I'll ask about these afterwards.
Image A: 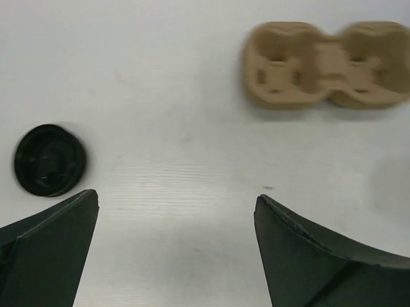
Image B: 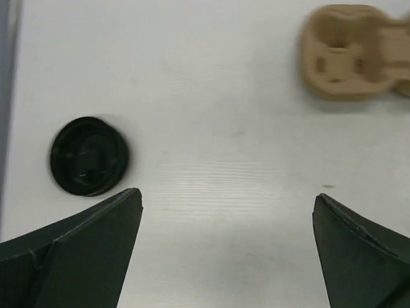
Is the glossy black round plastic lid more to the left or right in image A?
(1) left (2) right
1

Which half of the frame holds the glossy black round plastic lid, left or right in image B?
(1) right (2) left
2

